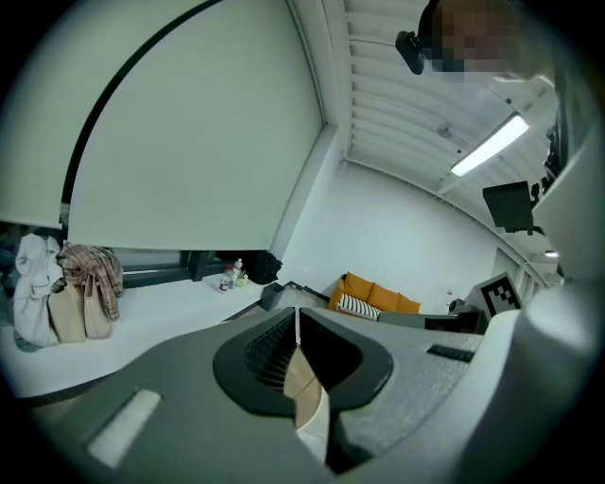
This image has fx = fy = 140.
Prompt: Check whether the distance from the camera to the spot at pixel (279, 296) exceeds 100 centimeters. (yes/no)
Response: yes

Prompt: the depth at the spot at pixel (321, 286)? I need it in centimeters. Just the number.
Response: 261.2

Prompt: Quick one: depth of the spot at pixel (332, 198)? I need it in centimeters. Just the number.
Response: 262.4

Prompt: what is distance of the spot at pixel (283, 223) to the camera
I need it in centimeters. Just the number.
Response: 176.1

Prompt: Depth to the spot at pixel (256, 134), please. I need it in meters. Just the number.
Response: 0.859

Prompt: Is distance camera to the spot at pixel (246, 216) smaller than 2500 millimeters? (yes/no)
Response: yes

